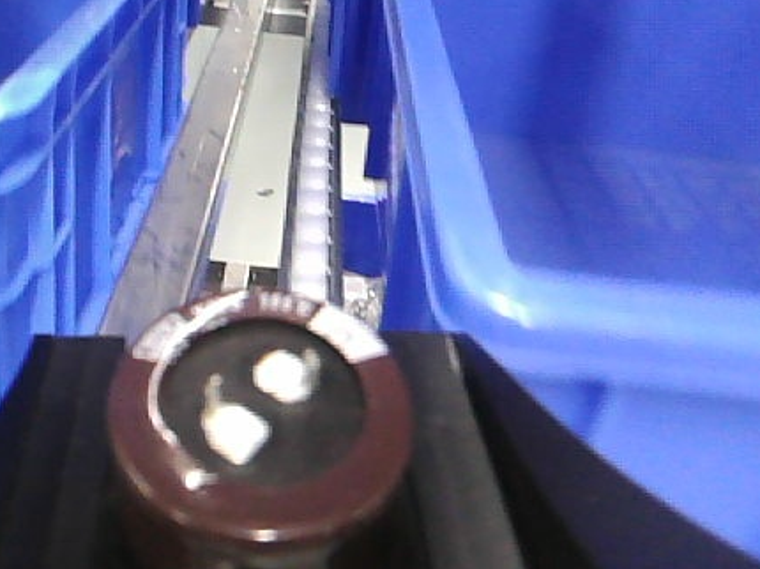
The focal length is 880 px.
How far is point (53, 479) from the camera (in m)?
0.08
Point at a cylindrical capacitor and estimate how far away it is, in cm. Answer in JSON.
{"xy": [258, 414], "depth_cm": 8.5}
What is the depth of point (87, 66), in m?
0.36
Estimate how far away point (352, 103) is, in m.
0.71
